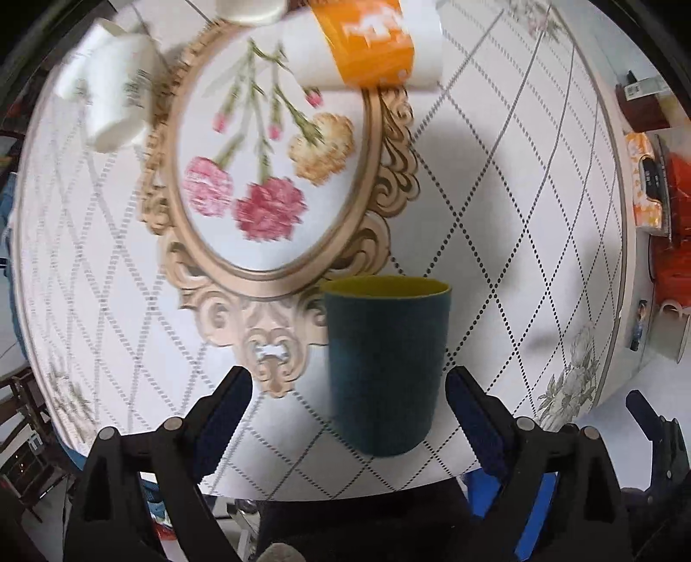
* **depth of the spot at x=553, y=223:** 18.4cm.
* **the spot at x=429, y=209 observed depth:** 17.6cm.
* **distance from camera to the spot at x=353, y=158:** 16.5cm.
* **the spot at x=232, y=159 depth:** 15.9cm.
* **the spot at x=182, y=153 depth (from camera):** 15.3cm.
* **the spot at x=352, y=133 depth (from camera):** 16.1cm.
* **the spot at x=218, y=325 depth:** 18.1cm.
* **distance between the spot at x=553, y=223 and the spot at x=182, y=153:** 32.1cm.
